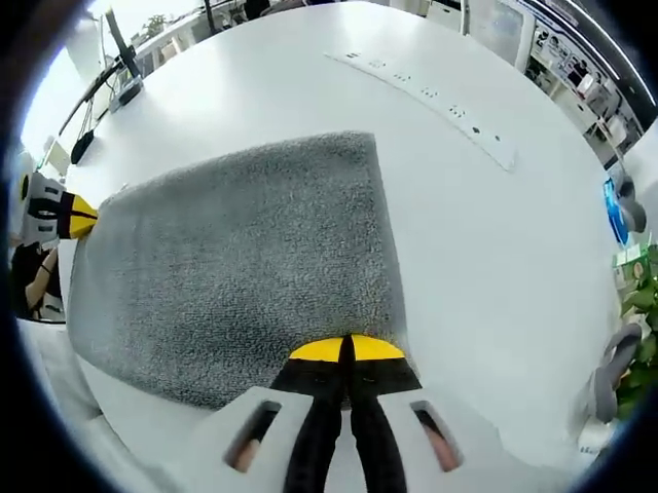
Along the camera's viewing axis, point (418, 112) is 7.6 inches out.
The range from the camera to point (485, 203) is 6.3 inches.
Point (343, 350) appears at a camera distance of 3.8 inches.
